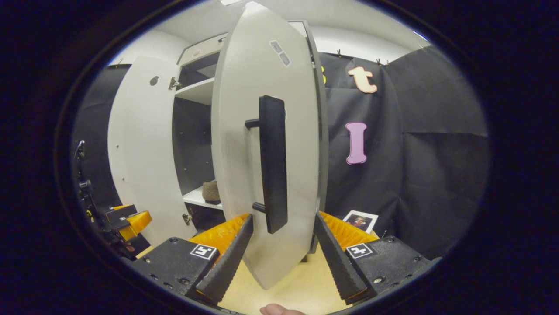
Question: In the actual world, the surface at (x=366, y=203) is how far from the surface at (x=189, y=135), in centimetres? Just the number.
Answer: 108.9

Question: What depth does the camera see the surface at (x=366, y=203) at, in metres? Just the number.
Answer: 0.756

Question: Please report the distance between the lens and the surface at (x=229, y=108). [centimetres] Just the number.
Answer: 12.5

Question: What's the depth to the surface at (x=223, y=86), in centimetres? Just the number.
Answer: 11.4

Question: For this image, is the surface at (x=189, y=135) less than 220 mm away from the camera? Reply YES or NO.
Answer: NO.

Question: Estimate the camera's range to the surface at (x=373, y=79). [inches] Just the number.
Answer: 23.0

